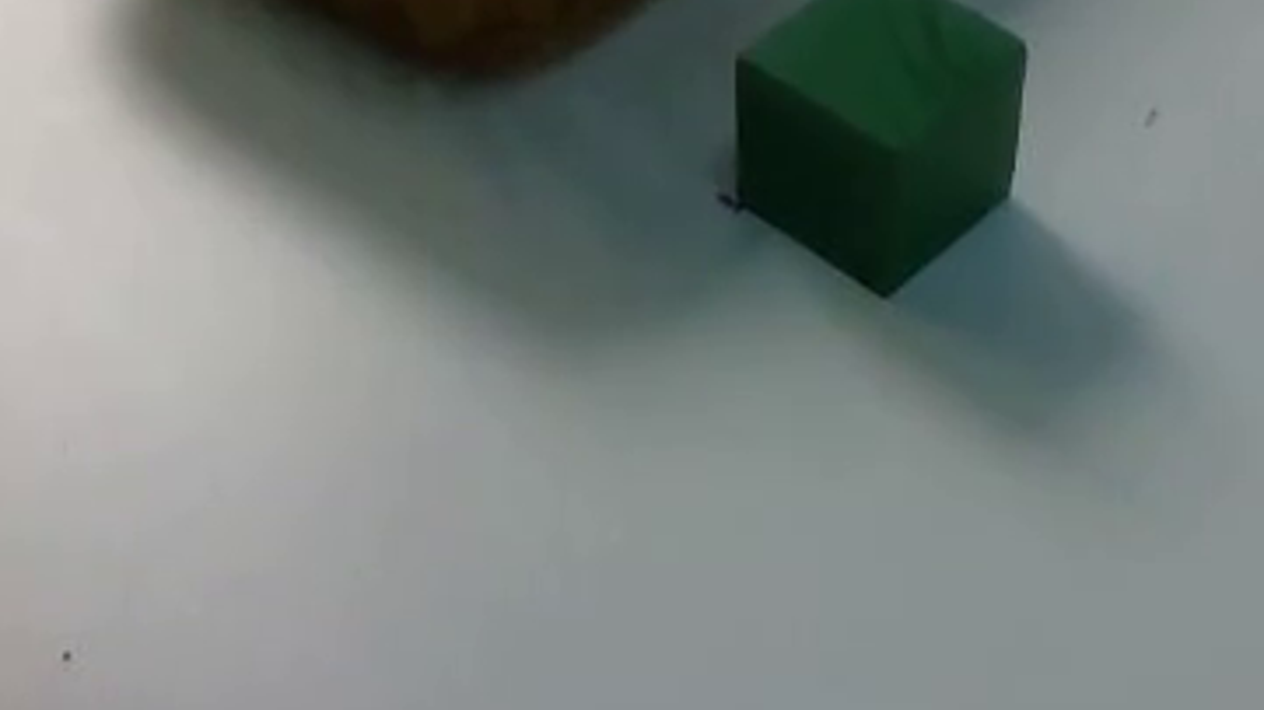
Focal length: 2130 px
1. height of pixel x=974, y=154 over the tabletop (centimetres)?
~2.7 cm
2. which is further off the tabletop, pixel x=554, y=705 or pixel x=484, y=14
pixel x=484, y=14
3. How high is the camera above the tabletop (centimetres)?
~38.3 cm
